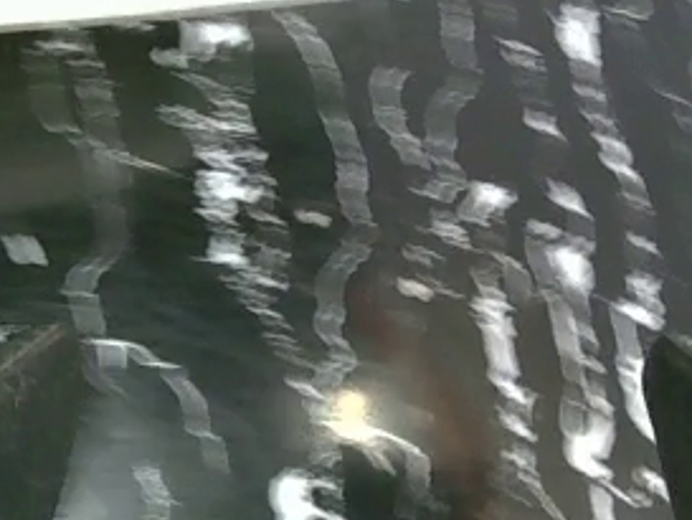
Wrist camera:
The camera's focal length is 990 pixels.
- camera range to the point at column 432, row 181: 39.0 cm
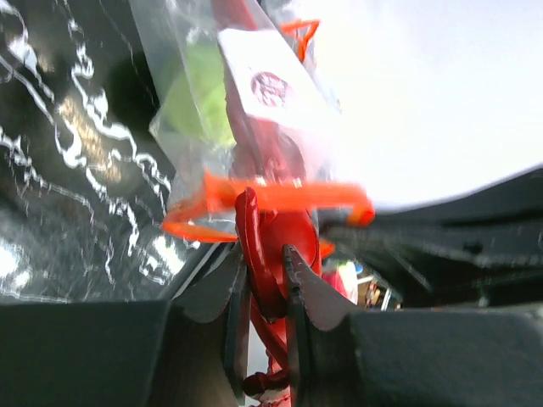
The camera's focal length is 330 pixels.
- camera range to the point at column 446, row 181: 66.2 cm
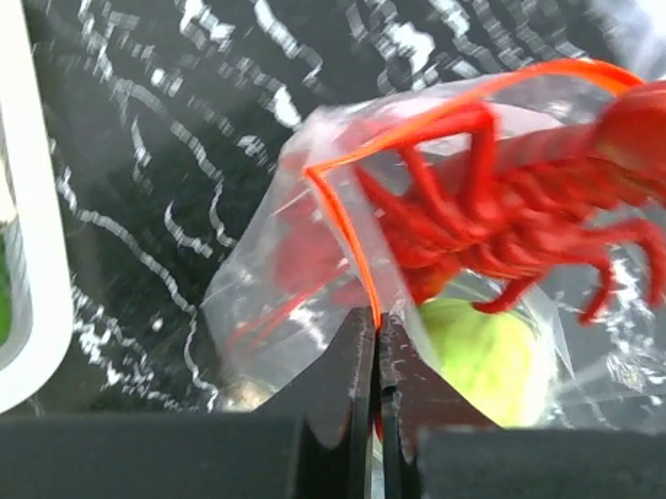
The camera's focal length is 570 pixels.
- camera range to the point at column 621, row 286: 44.3 cm
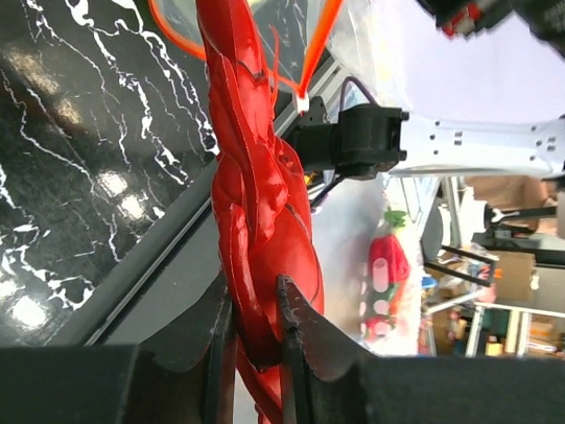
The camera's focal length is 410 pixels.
- camera range to the point at column 201, row 152: 43.6 cm
